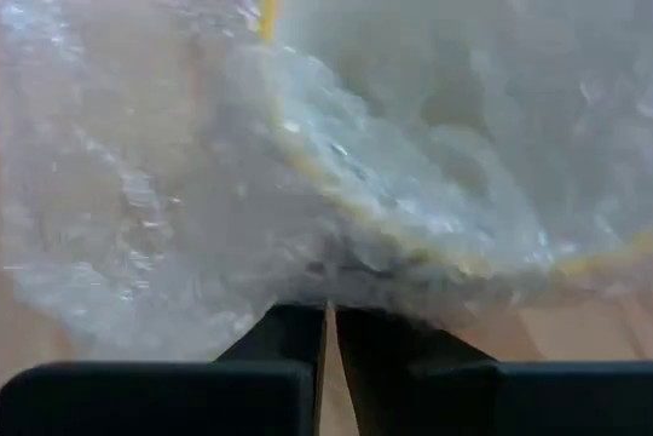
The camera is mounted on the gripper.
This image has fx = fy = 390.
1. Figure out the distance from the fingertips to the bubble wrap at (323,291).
23 mm.
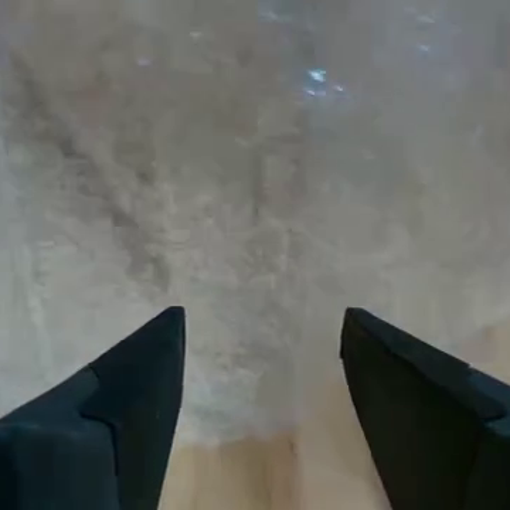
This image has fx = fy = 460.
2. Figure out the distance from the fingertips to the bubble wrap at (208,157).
59 mm.
